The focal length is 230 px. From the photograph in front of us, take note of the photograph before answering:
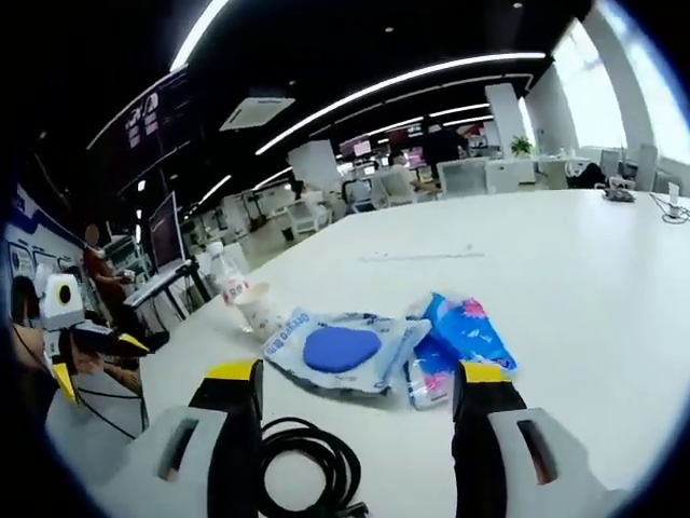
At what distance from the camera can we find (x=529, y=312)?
21.7 cm

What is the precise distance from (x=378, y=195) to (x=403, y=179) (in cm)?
73.9

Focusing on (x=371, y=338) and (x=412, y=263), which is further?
(x=412, y=263)

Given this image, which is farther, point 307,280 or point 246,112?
point 246,112

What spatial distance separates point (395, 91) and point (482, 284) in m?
5.355

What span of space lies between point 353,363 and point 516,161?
330.2cm

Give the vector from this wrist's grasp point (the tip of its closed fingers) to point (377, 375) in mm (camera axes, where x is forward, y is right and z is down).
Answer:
(79, 11, 56)

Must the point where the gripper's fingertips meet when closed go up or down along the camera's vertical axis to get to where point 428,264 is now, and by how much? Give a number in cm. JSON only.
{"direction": "up", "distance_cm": 5.2}

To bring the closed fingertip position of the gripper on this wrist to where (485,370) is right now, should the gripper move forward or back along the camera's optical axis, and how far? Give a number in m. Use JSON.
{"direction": "back", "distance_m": 0.045}

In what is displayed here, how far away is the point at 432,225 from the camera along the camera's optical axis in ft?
2.138

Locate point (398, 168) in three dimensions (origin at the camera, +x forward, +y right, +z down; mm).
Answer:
(2384, 482, -1064)

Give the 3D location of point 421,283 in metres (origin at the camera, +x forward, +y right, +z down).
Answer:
(0.374, 0.111, 0.034)

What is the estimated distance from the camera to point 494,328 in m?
0.216

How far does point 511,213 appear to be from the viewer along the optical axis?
0.544 metres

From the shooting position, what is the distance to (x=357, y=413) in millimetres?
184

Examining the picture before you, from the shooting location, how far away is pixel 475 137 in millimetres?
4394

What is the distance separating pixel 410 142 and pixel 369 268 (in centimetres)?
313.9

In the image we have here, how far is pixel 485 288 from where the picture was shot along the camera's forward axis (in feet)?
0.976

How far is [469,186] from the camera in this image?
1676mm

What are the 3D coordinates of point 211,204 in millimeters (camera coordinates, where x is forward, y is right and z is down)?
(4581, -3483, -1420)

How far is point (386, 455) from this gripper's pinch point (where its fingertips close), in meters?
0.102

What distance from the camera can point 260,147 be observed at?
4.503 metres

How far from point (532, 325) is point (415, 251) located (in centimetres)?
32.5

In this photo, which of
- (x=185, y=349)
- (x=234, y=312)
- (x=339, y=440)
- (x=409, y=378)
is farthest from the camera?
(x=234, y=312)

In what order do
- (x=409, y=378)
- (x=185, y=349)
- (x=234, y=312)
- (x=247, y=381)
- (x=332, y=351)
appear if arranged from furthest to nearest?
(x=234, y=312)
(x=185, y=349)
(x=332, y=351)
(x=409, y=378)
(x=247, y=381)

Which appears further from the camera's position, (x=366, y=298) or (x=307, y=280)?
(x=307, y=280)

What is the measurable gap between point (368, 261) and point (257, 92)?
304.7 centimetres
